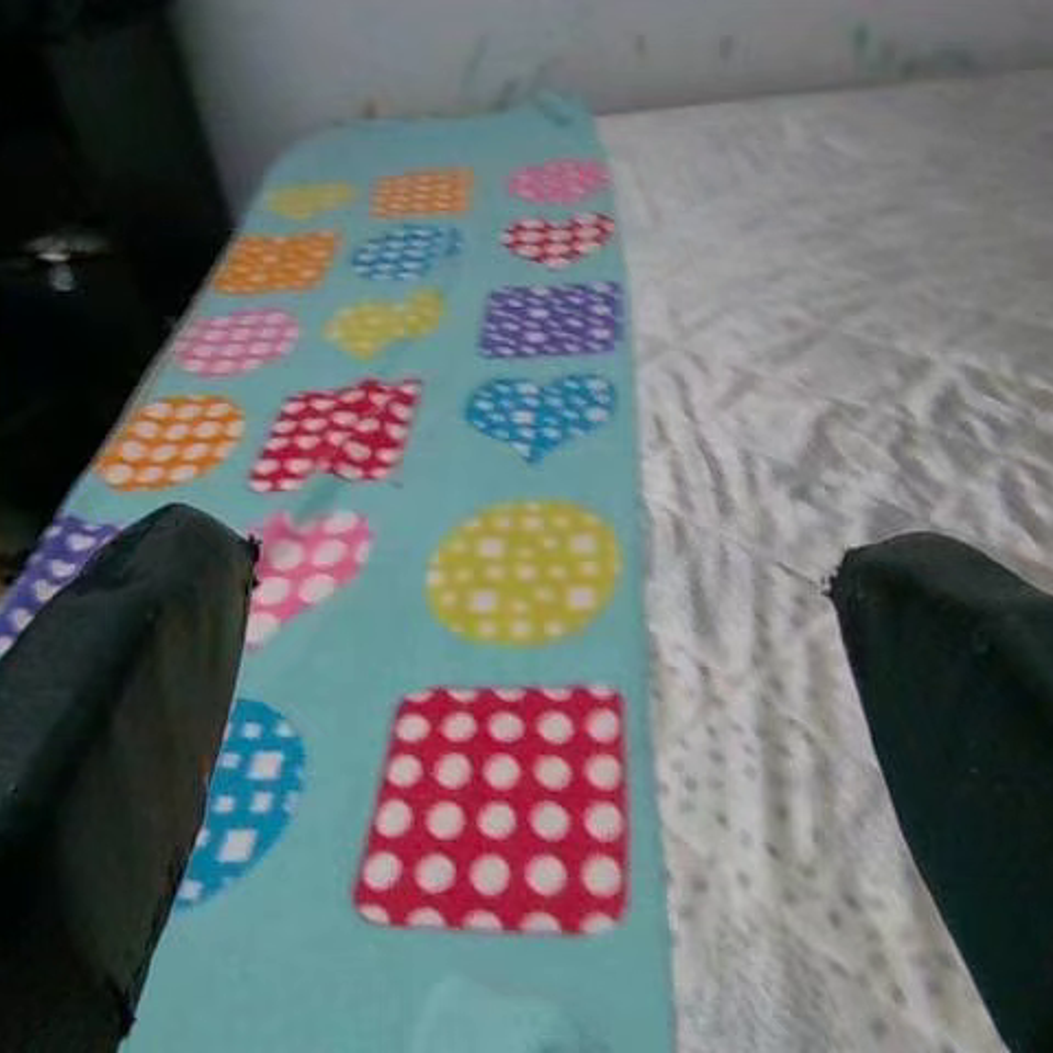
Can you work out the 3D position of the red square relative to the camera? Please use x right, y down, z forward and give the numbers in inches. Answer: 0.6, 6.2, 18.0
